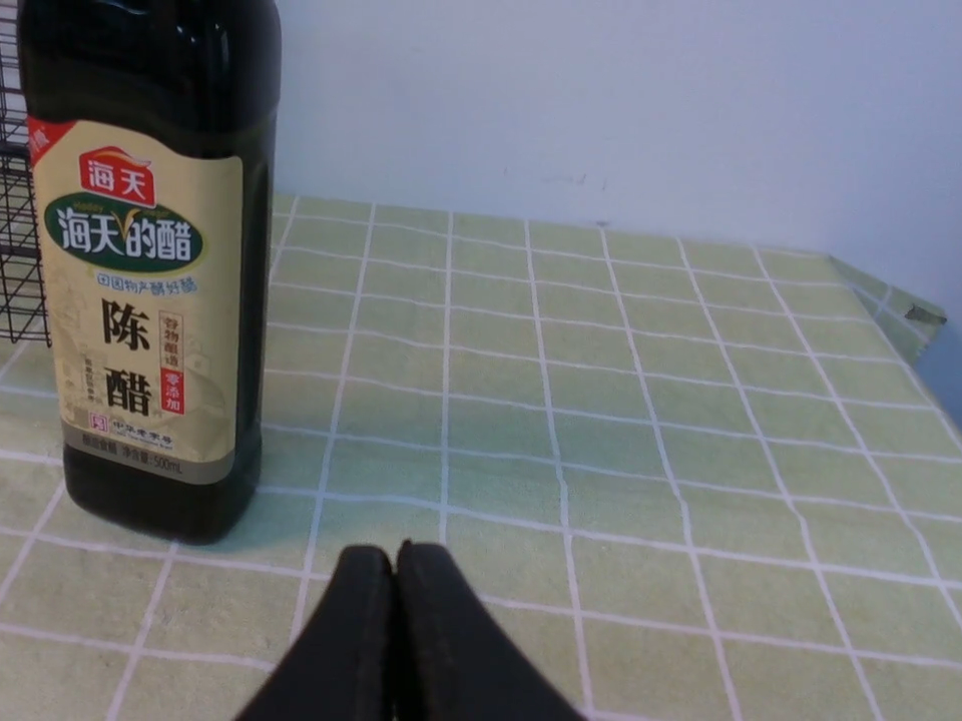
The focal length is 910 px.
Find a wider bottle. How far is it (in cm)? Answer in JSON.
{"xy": [147, 71], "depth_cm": 23.3}
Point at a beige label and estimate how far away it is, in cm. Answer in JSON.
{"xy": [138, 203], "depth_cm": 25.7}
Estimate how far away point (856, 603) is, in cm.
34.9
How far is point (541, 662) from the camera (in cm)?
31.2
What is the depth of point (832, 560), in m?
0.366
